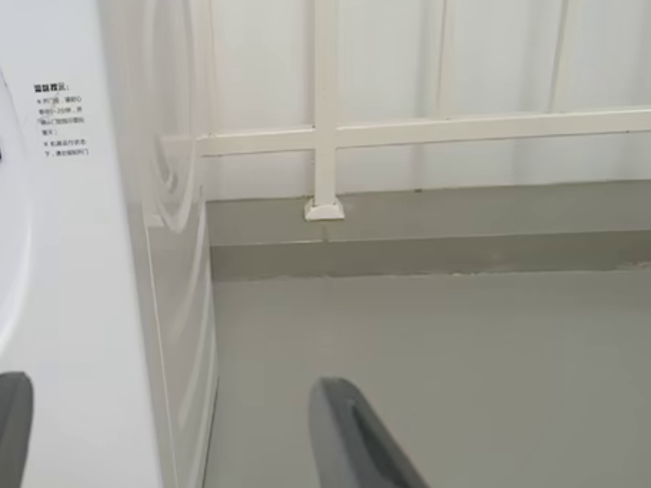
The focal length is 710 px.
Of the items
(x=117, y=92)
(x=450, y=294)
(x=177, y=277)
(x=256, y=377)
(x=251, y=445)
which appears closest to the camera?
(x=117, y=92)

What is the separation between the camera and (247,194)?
141.5 centimetres

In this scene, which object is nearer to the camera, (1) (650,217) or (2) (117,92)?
(2) (117,92)

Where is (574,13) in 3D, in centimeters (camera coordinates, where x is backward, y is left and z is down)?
(-128.4, -38.7, -37.0)

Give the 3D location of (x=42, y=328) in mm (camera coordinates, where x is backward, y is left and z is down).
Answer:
(-476, 199, 60)

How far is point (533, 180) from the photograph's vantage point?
1.527 metres

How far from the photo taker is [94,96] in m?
0.412

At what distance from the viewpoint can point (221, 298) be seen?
123.1 cm

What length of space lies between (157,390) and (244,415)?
414mm

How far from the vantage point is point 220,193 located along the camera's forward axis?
140.4 cm

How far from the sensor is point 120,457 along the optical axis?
0.527 m

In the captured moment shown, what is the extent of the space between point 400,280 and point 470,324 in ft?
0.592

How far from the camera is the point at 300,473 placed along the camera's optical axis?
824mm

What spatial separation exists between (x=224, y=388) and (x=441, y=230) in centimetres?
53.6

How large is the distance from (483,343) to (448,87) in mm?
476

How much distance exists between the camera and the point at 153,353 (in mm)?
514

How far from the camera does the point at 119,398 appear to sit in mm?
504

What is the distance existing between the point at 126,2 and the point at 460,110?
1006mm

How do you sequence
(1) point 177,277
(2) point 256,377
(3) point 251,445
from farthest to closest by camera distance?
(2) point 256,377, (3) point 251,445, (1) point 177,277

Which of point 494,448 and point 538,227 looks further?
point 538,227

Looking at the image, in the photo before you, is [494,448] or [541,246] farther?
[541,246]

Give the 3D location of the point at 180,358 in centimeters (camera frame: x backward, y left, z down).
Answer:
(-63.8, 13.1, 10.5)

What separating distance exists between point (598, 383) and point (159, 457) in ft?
2.189
